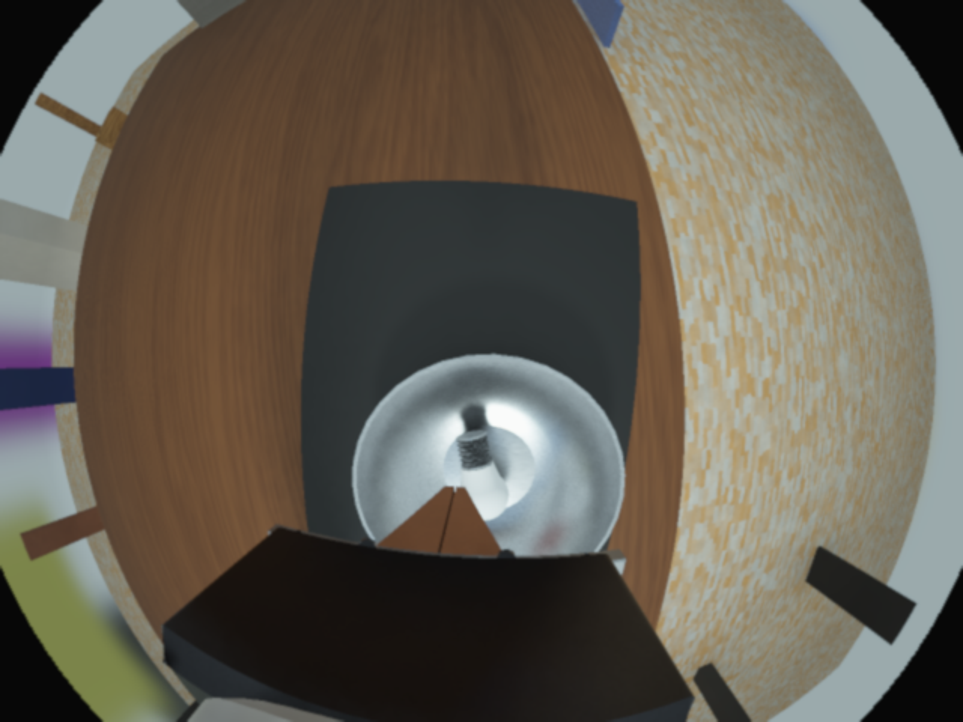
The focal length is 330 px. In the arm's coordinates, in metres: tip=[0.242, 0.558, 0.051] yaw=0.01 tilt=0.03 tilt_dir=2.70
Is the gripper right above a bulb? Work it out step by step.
Bulb: pixel (482, 474)
Spot straight below the gripper: (475, 428)
Offset right in the image ≈ 0.008 m
Offset up in the image ≈ -0.028 m
Image right, in the arm's axes = (cos(yaw), sin(yaw)) = (cos(0.01), sin(0.01)) = (1.000, 0.010)
Image up, in the arm's axes = (-sin(yaw), cos(yaw)) = (-0.010, 1.000)
Move = offset right × image right + offset up × image up = 0.008 × (1.000, 0.010) + (-0.028) × (-0.010, 1.000) = (0.008, -0.028) m
Goal = tip + move = (0.242, 0.558) + (0.008, -0.028) = (0.250, 0.530) m
Length of the move = √(0.008² + (-0.028)²) = 0.029 m
Lined up (within 0.02 m)? 0.029 ≥ 0.02, so no
